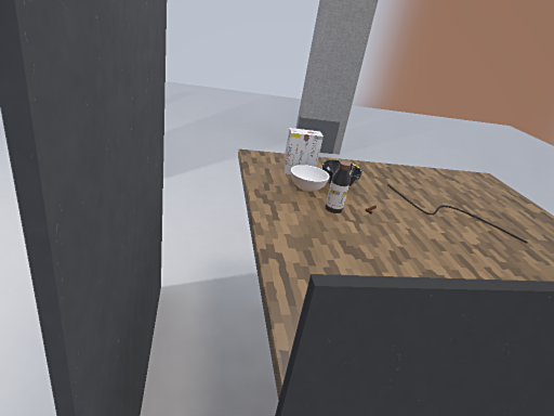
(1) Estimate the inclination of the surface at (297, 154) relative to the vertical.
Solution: 0 degrees.
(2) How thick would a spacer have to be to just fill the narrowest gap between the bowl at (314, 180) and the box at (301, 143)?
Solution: 1.2 inches.
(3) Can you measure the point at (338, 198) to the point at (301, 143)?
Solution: 10.2 inches.
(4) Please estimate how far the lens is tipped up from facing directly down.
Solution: 62 degrees.
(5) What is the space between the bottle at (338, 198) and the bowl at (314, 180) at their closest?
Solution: 2.1 inches.
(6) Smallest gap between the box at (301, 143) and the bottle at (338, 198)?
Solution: 7.5 inches.
